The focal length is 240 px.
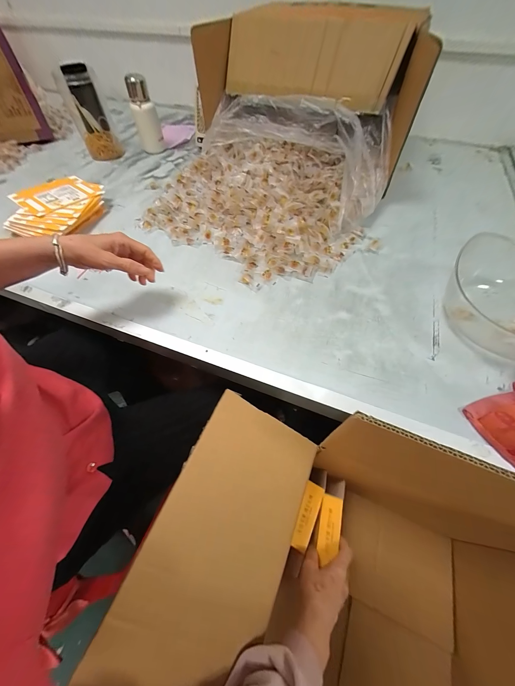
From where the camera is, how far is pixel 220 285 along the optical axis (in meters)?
0.504

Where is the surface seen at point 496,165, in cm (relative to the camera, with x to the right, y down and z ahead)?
(78.4, -58.2, 79.0)

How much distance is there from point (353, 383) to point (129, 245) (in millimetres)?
417

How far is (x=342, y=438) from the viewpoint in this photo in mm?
352

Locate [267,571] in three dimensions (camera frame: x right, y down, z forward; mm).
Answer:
(11, 260, 275)

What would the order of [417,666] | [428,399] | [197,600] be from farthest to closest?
[417,666] > [428,399] > [197,600]

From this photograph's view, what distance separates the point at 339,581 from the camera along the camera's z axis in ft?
1.116

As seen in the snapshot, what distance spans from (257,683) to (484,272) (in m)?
0.675

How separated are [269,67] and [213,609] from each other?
103.9 centimetres

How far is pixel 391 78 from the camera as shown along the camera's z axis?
584 millimetres

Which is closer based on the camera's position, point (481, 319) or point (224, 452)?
point (224, 452)

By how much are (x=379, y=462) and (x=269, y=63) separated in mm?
913

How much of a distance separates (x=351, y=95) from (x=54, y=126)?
104.5 cm

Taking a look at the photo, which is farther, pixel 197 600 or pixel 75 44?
pixel 75 44

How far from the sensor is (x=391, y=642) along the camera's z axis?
0.434 m

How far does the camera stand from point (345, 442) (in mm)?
351

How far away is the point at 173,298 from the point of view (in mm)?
483

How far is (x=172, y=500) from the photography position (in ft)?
0.860

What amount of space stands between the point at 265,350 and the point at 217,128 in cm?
66.7

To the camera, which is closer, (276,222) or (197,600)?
(197,600)

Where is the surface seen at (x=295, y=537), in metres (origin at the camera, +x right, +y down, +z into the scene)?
(0.065, 0.332, 0.412)

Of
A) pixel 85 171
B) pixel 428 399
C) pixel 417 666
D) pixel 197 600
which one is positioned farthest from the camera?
pixel 85 171

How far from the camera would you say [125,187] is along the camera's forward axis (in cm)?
72.2
